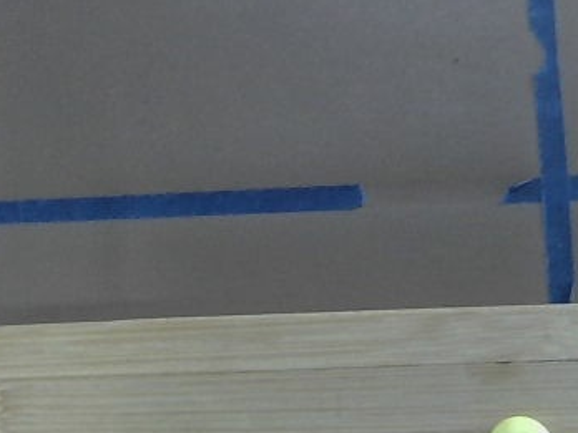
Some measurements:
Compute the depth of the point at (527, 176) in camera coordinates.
29.4 centimeters

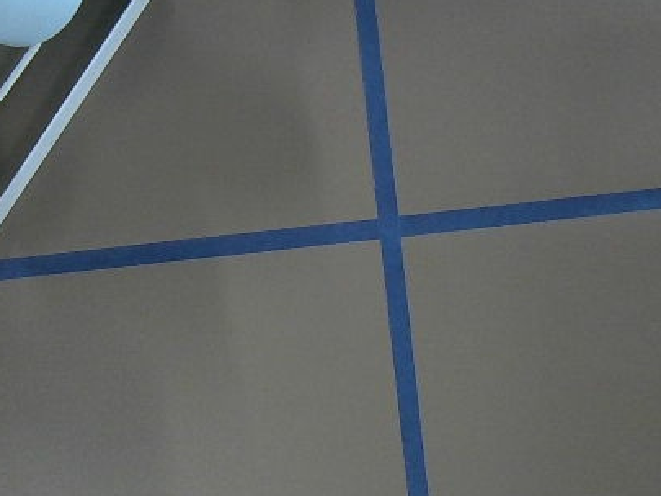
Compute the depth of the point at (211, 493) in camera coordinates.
36.5 centimeters

